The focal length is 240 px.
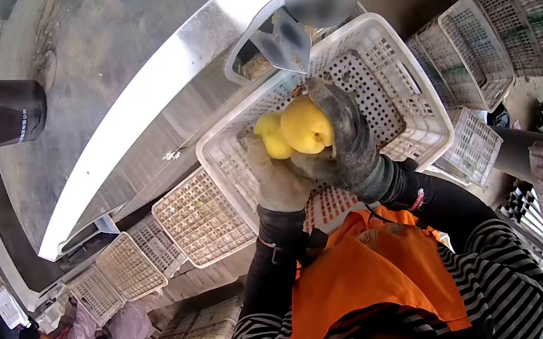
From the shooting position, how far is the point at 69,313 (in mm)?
833

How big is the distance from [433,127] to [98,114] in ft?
2.230

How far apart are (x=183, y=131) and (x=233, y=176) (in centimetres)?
16.4

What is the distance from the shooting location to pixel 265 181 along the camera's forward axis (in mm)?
318

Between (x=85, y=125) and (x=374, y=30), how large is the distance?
58.1 cm

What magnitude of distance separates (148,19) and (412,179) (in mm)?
372

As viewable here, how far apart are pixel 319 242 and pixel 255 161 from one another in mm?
164

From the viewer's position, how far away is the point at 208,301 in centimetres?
169.8

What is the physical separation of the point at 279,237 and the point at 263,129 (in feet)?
0.517

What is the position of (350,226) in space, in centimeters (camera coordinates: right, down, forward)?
(16.5, 12.0, 46.7)

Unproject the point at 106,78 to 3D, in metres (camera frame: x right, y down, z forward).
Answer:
(-0.182, -0.098, 0.201)

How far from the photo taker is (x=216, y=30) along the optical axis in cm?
19.5

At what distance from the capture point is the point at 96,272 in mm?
1030

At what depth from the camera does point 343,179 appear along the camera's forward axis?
0.279 metres

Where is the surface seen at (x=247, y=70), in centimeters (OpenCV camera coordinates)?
(-4.2, -17.5, 39.7)

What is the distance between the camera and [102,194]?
886 millimetres

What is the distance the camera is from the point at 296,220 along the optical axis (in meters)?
0.338

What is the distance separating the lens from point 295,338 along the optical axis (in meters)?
0.218
